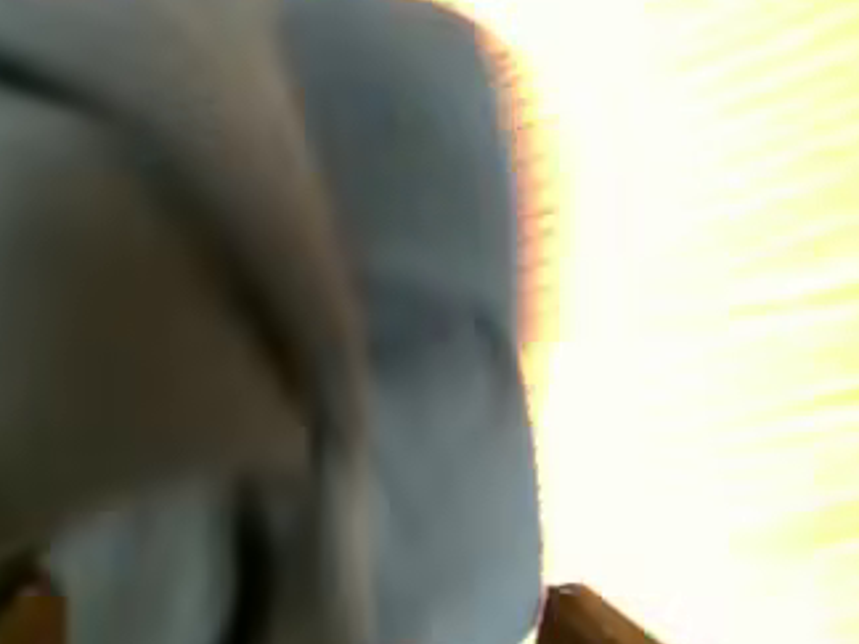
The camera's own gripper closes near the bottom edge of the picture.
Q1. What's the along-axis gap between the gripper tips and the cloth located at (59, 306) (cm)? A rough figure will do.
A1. ~15 centimetres

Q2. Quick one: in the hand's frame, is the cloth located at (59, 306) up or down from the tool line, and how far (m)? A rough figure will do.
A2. down by 0.04 metres

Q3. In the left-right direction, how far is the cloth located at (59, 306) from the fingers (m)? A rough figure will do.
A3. left by 0.07 metres

